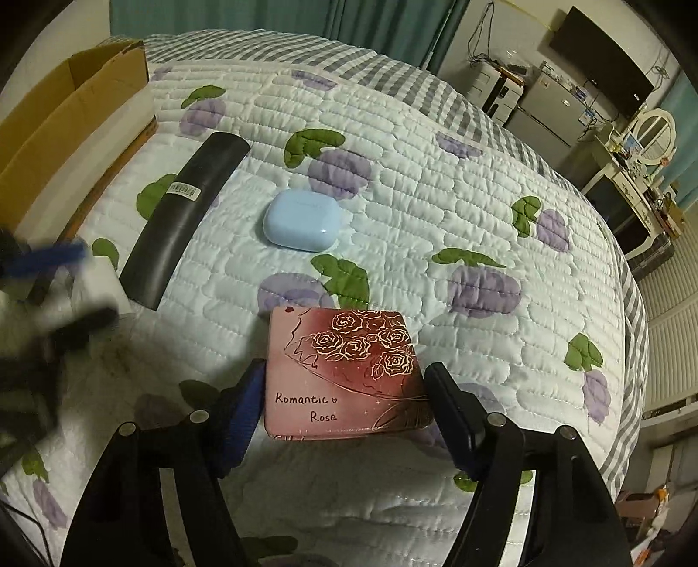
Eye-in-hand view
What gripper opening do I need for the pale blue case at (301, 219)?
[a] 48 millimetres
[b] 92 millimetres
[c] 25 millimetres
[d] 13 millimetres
a
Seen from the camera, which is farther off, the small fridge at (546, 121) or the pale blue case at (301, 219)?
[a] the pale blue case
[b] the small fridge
b
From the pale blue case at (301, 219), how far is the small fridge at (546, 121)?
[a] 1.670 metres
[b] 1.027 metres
a
